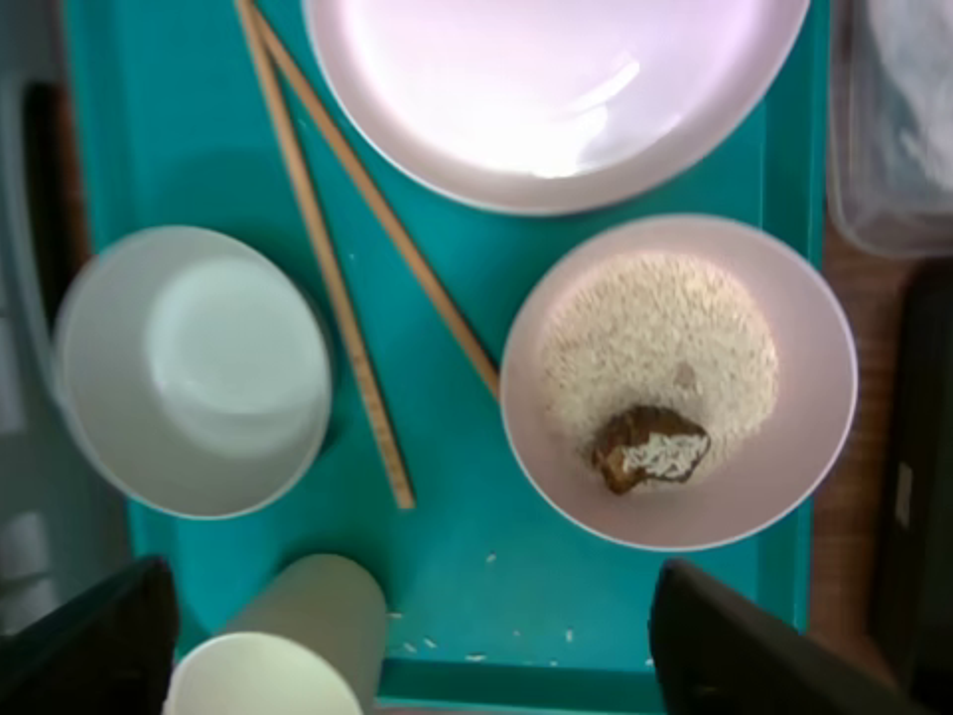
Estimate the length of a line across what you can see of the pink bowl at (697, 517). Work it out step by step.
Actual span ≈ 11.9 cm
Opposite edges: (503, 383), (856, 383)
Span in pixels = 856 - 503 = 353 px
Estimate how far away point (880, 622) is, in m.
0.263
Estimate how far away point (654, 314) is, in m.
0.252
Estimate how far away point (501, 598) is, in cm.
29.9
